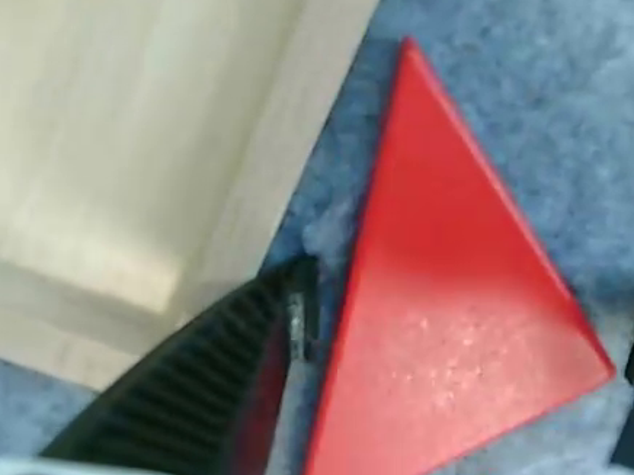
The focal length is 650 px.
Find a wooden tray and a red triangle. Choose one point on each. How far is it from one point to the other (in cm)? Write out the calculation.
Wooden tray: pixel (106, 87), depth ≈ 10.6 cm
Red triangle: pixel (464, 339), depth ≈ 11.2 cm
Difference across the image ≈ 7.2 cm
Depth difference = 11.2 − 10.6 = 0.6 cm
Distance = √(difference across the image² + depth difference²) = √(7.2² + 0.6²) = 7.2 cm
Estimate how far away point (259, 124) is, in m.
0.105
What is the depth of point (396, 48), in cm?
10.5
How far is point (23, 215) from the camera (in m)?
0.112
